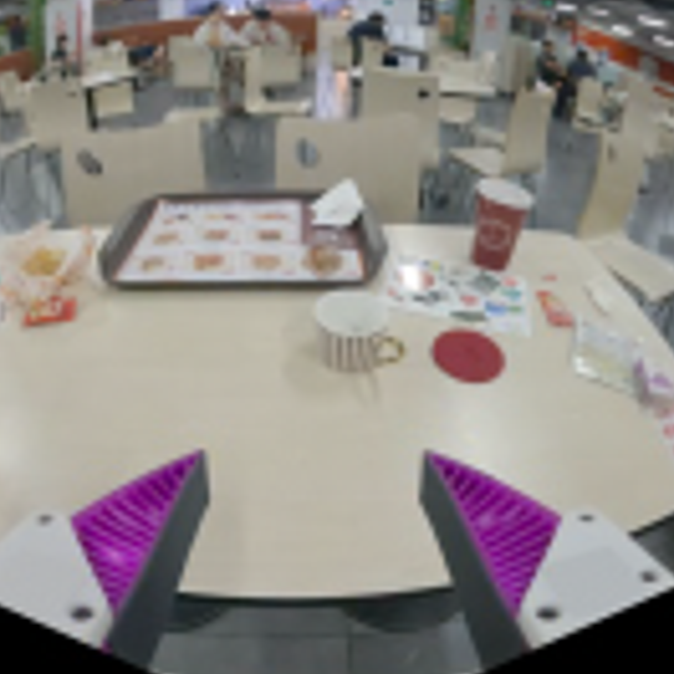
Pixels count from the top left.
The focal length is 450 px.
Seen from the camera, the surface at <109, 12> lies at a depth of 534.1 centimetres.
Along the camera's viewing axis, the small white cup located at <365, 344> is 45.3 centimetres out.
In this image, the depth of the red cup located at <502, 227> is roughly 61.0 centimetres.
